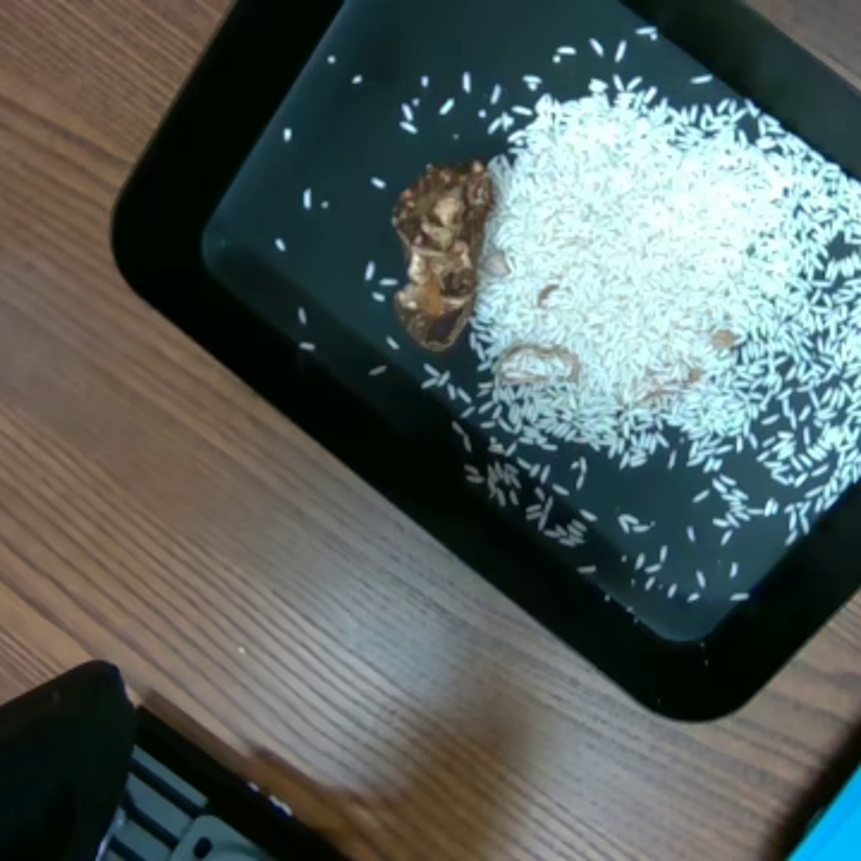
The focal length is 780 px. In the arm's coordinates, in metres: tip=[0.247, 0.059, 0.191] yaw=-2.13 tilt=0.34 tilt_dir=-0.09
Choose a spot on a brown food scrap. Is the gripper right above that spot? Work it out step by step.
Brown food scrap: at (446, 204)
Going straight down, the gripper lands at: (588, 448)
Gap right in the picture ≈ -0.047 m
Gap up in the picture ≈ 0.084 m
Picture right, in the arm's axes = (cos(yaw), sin(yaw)) = (cos(-2.13), sin(-2.13)) = (-0.531, -0.848)
Picture up, in the arm's axes = (-sin(yaw), cos(yaw)) = (0.848, -0.531)
Move = gap right · picture right + gap up · picture up = -0.047 · (-0.531, -0.848) + 0.084 · (0.848, -0.531) = (0.096, -0.005) m
Goal = tip + move = (0.247, 0.059) + (0.096, -0.005) = (0.343, 0.054) m
Distance to move = √(0.096² + (-0.005)²) = 0.096 m
Lined up (within 0.02 m)? 0.096 ≥ 0.02, so no
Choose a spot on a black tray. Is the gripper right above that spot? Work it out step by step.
Black tray: at (206, 206)
Going straight down, the gripper lands at: (588, 448)
Gap right in the picture ≈ -0.145 m
Gap up in the picture ≈ 0.088 m
Picture right, in the arm's axes = (cos(yaw), sin(yaw)) = (cos(-2.13), sin(-2.13)) = (-0.531, -0.848)
Picture up, in the arm's axes = (-sin(yaw), cos(yaw)) = (0.848, -0.531)
Move = gap right · picture right + gap up · picture up = -0.145 · (-0.531, -0.848) + 0.088 · (0.848, -0.531) = (0.152, 0.076) m
Goal = tip + move = (0.247, 0.059) + (0.152, 0.076) = (0.399, 0.135) m
Distance to move = √(0.152² + 0.076²) = 0.170 m
Lined up (within 0.02 m)? 0.170 ≥ 0.02, so no
